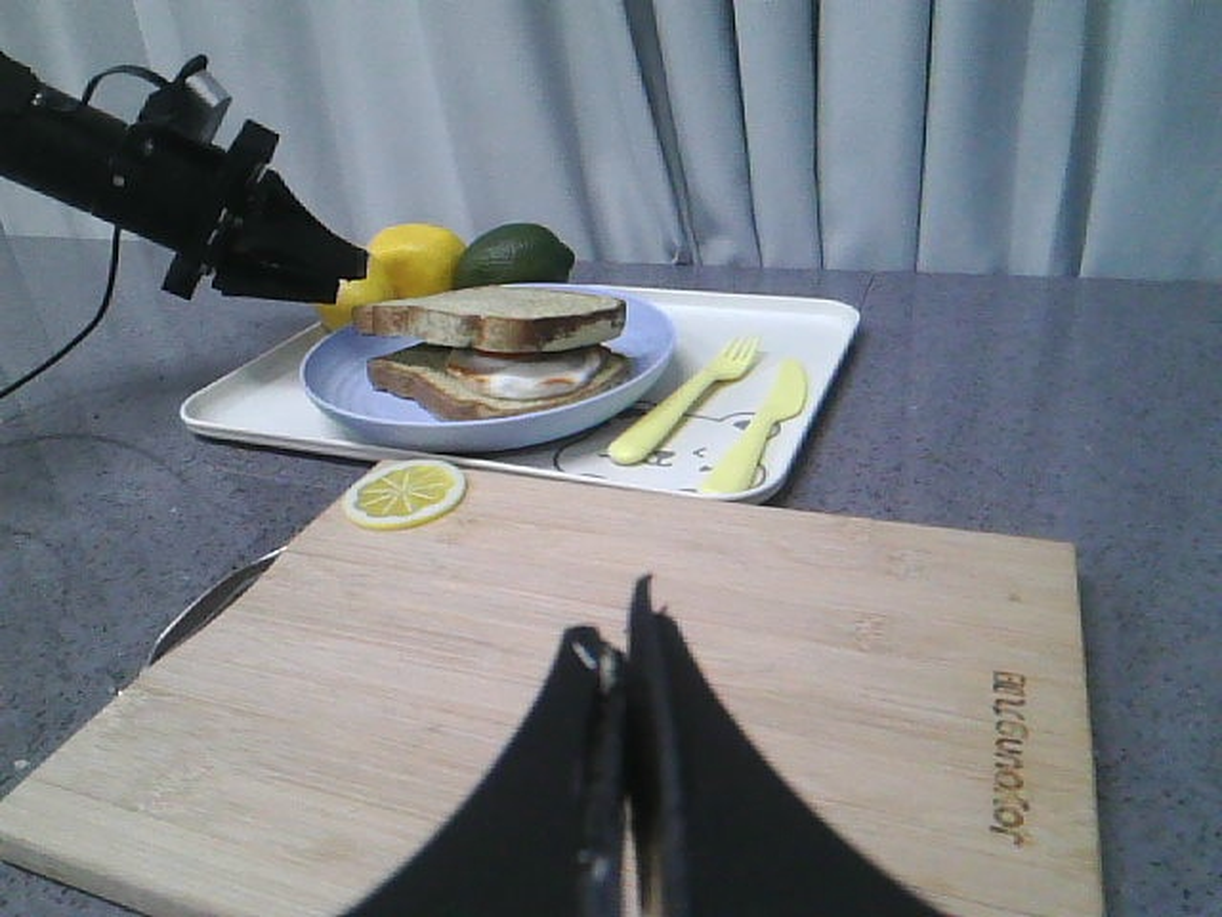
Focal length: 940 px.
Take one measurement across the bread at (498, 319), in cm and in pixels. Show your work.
True size: about 16.2 cm
Edge pixels: (354, 319), (625, 319)
Size in pixels = 625 - 354 = 271 px
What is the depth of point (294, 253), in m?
0.56
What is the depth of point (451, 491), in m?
0.45
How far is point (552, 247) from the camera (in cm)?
67.4
